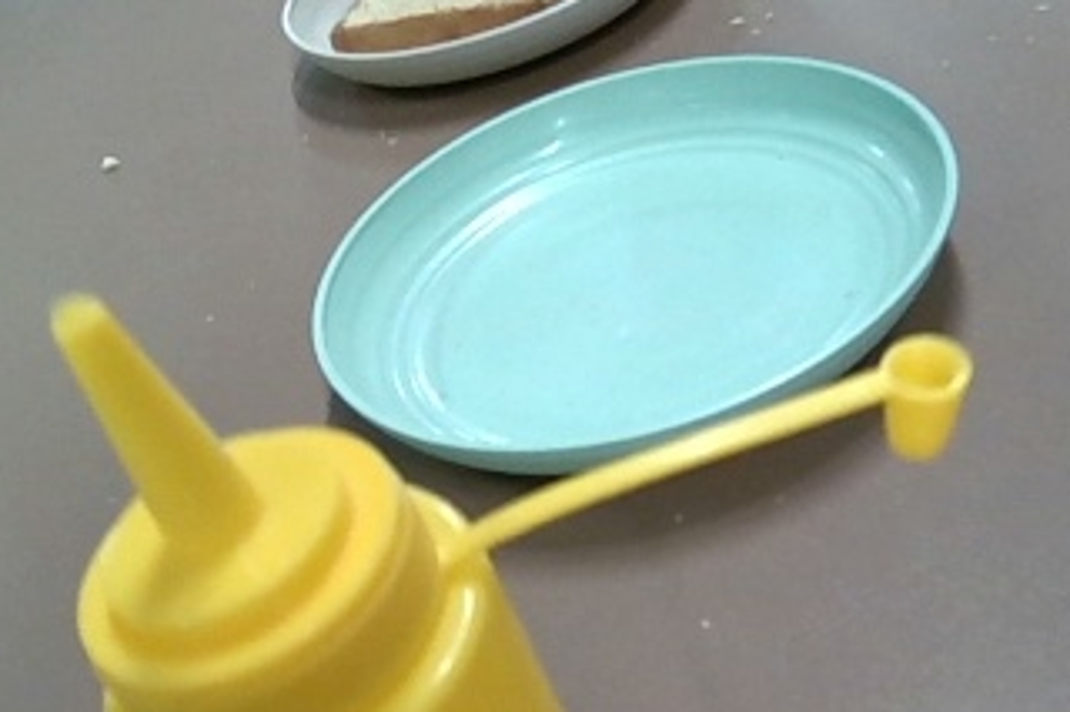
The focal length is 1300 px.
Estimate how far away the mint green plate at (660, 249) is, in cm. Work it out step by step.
Real span ~ 19.6 cm
Edge pixels: (326, 368), (949, 144)
Span in the image = sqrt((949 - 326)**2 + (368 - 144)**2) = 662 px
Depth = focal length * real span / span in the image = 1300 * 19.6 / 662 = 38.5 cm
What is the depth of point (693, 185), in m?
0.434
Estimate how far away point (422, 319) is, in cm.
42.3
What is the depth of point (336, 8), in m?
0.618
